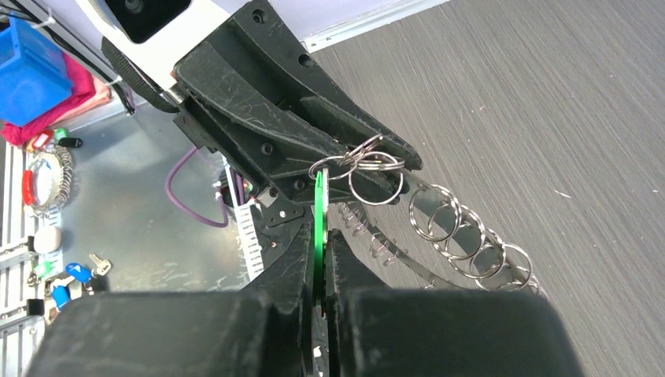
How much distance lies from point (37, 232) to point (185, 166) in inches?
11.57

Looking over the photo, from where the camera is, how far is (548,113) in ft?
1.825

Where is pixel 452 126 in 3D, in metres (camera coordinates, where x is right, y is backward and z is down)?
(0.211, -0.577, -0.112)

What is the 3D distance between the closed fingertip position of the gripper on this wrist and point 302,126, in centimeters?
5.2

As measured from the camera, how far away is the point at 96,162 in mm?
674

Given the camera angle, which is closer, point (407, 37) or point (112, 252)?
point (112, 252)

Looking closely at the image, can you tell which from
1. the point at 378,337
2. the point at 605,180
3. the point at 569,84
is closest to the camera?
the point at 378,337

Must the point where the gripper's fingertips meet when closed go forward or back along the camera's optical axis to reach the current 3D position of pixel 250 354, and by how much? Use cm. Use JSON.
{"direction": "back", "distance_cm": 11.6}

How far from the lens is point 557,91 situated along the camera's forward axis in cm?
56.7

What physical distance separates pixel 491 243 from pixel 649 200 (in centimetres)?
54.9

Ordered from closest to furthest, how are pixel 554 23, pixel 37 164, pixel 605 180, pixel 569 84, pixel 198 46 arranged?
pixel 198 46, pixel 605 180, pixel 569 84, pixel 554 23, pixel 37 164

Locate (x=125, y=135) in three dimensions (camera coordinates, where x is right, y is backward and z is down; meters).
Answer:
(-0.413, -0.684, -0.116)

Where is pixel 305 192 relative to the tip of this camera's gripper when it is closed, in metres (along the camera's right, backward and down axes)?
(-0.011, -0.055, -0.018)

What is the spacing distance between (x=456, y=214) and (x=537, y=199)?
481 millimetres

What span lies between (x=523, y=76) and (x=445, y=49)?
0.143 m

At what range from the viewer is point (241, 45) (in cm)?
17.9

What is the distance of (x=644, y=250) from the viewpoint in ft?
1.542

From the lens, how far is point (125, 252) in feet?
1.960

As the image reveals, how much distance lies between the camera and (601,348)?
44.2 cm

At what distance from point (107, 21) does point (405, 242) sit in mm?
459

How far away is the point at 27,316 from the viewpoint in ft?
1.846

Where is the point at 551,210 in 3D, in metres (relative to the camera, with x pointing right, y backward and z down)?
(0.336, -0.507, 0.027)

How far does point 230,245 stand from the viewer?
57.0 cm

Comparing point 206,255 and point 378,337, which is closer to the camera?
point 378,337

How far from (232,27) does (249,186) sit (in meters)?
0.439

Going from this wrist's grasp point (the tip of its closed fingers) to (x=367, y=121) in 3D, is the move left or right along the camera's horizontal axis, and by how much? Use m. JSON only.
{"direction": "right", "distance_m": 0.022}
